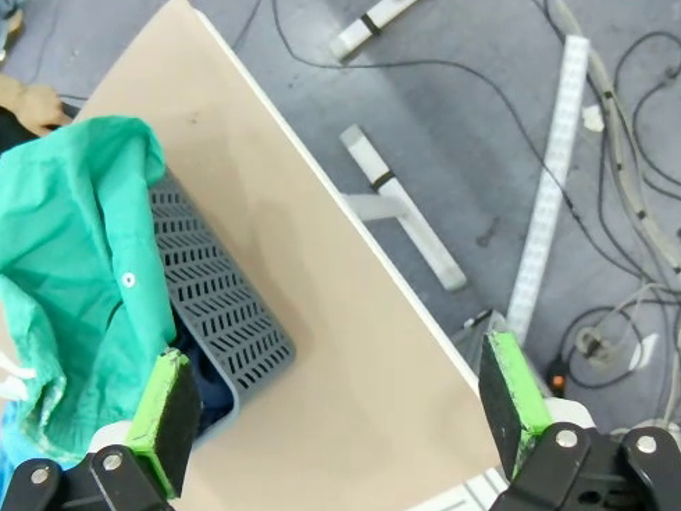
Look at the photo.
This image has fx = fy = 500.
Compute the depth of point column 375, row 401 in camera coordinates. roughly 47.0 cm
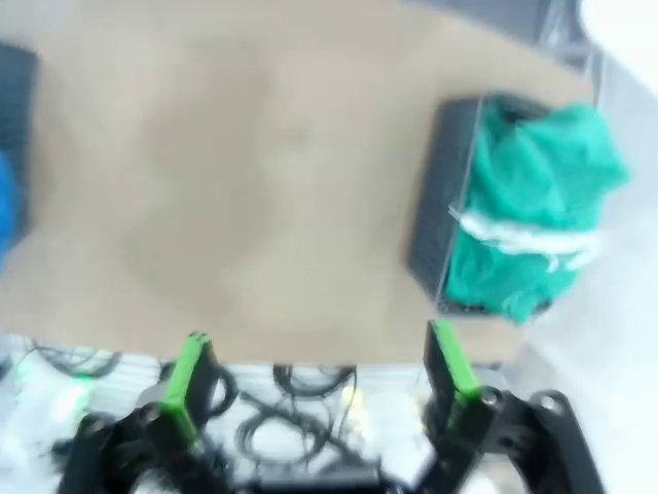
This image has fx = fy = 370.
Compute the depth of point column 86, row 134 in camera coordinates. roughly 41.4 cm
